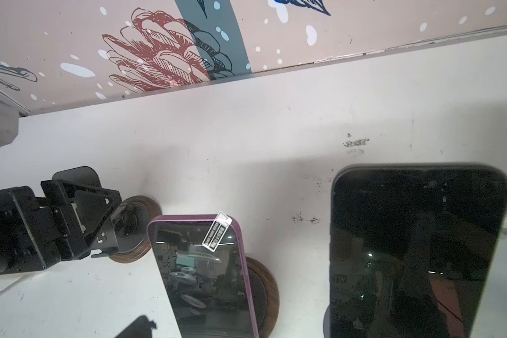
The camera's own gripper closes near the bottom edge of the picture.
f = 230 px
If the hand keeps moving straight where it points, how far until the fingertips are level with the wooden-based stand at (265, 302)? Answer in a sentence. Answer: Along the gripper's pointing direction, the wooden-based stand at (265, 302) lies ahead of the fingertips by 106 millimetres.
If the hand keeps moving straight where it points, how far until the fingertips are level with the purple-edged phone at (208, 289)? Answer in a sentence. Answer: Along the gripper's pointing direction, the purple-edged phone at (208, 289) lies ahead of the fingertips by 64 millimetres.
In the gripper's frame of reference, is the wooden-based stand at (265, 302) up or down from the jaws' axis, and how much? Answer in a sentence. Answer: In the end effector's frame, the vertical correction needed to align with the wooden-based stand at (265, 302) is 114 millimetres down.
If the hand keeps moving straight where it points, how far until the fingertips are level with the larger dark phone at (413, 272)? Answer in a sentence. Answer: Along the gripper's pointing direction, the larger dark phone at (413, 272) lies ahead of the fingertips by 25 millimetres.
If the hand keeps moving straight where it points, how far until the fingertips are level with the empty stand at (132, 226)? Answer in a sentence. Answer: Along the gripper's pointing direction, the empty stand at (132, 226) lies ahead of the fingertips by 209 millimetres.
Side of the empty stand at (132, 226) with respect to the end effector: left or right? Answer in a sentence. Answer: Measured against the claw, the empty stand at (132, 226) lies left.
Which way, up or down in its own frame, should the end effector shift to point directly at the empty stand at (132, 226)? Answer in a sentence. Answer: In the tool frame, the vertical direction toward the empty stand at (132, 226) is down.
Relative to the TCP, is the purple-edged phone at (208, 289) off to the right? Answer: No.
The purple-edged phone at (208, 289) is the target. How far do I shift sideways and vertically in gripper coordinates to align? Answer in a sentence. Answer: The in-plane displacement from the gripper axis to the purple-edged phone at (208, 289) amounts to 41 millimetres left and 50 millimetres down.
